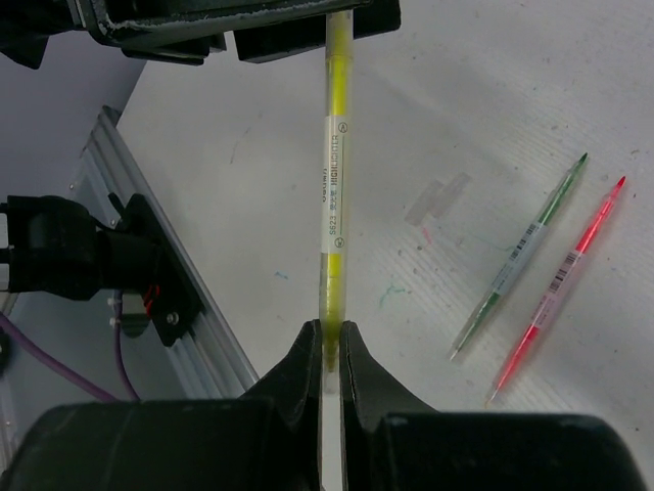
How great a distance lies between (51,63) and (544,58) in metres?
0.594

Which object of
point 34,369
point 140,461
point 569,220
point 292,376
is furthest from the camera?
point 34,369

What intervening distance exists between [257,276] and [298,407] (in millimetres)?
314

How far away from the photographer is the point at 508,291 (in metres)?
0.244

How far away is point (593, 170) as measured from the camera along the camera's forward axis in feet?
0.737

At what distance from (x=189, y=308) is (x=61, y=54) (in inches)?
15.81

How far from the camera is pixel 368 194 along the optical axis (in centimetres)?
31.2

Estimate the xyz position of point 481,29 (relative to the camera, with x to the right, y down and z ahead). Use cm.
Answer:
(10.0, -15.2, 27.1)

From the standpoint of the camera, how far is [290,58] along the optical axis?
0.379 metres

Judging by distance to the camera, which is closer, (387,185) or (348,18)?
(348,18)

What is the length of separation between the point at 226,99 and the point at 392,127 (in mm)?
217

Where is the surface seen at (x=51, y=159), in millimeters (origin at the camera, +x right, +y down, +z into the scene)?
(-436, -143, 611)

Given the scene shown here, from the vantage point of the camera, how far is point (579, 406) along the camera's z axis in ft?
0.712

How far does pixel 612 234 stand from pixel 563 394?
92 millimetres

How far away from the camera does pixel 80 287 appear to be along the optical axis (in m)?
0.376

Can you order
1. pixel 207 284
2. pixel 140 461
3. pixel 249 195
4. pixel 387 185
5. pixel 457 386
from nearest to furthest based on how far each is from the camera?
pixel 140 461 < pixel 457 386 < pixel 387 185 < pixel 249 195 < pixel 207 284

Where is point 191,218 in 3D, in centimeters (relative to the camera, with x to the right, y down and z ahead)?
(-16.0, -3.7, 44.8)

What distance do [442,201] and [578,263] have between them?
3.63 inches

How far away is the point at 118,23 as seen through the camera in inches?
4.71

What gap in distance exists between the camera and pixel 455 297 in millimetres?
264

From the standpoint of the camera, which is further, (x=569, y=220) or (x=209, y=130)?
(x=209, y=130)

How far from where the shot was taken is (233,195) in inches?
16.08

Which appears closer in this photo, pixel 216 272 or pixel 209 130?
pixel 216 272
